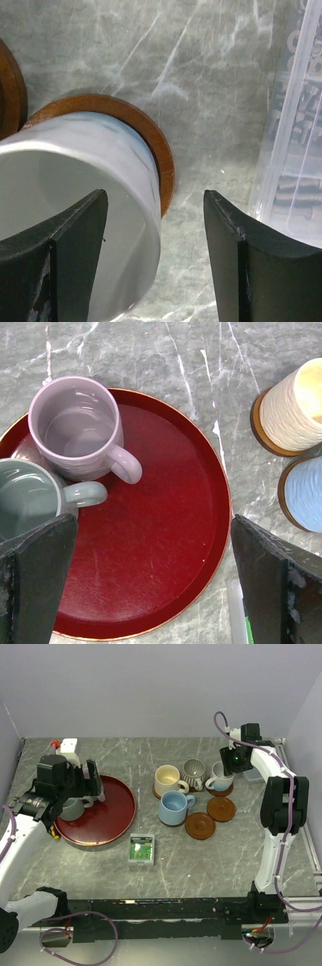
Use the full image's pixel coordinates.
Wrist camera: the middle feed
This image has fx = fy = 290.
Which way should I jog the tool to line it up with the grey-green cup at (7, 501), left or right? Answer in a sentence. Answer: The side of the gripper that the grey-green cup at (7, 501) is on is the left.
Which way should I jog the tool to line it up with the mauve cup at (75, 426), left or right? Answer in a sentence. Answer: The side of the gripper that the mauve cup at (75, 426) is on is the left.
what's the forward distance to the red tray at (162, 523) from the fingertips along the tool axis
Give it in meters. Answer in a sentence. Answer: Counting only the direction the gripper points, the red tray at (162, 523) is ahead of the jaw tips by 0.118 meters.
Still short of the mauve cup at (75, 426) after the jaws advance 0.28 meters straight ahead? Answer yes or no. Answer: no
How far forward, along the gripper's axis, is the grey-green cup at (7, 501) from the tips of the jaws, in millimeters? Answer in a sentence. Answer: Projected onto the approach axis, the distance from the fingertips to the grey-green cup at (7, 501) comes to 116 millimeters.
